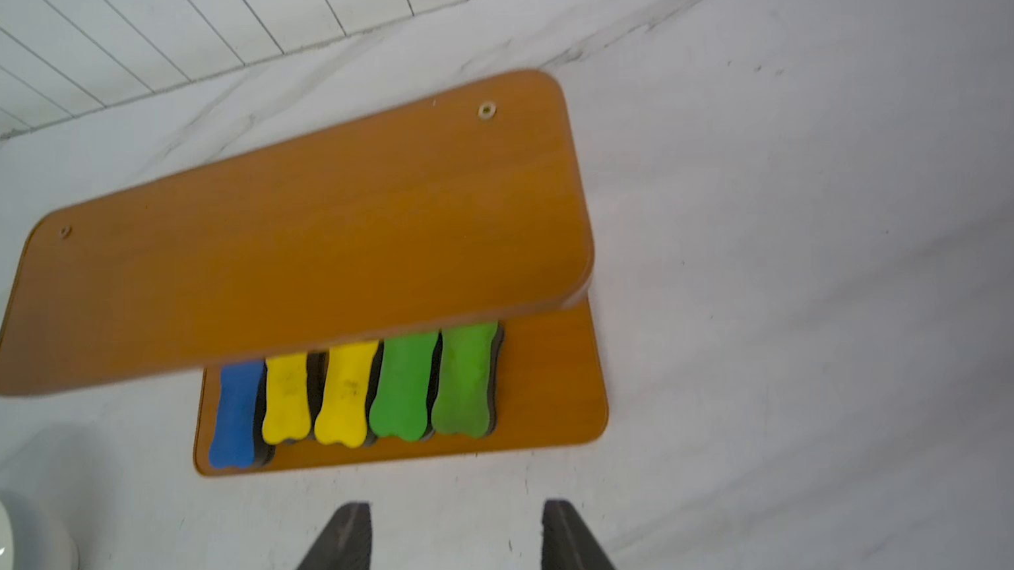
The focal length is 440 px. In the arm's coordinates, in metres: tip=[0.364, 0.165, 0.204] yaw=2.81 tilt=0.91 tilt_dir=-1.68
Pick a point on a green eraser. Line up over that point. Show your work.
Green eraser: at (465, 413)
Going straight down, the gripper lands at: (548, 500)
Offset right in the picture ≈ -0.041 m
Offset up in the picture ≈ 0.043 m
Picture right, in the arm's axes = (cos(yaw), sin(yaw)) = (cos(2.81), sin(2.81)) = (-0.946, 0.326)
Picture up, in the arm's axes = (-sin(yaw), cos(yaw)) = (-0.326, -0.946)
Move = offset right · picture right + offset up · picture up = -0.041 · (-0.946, 0.326) + 0.043 · (-0.326, -0.946) = (0.025, -0.054) m
New position = tip + move = (0.364, 0.165) + (0.025, -0.054) = (0.389, 0.111) m
Length of the move = √(0.025² + (-0.054)²) = 0.060 m
Lined up before the move (within 0.02 m)? 0.060 ≥ 0.02, so no
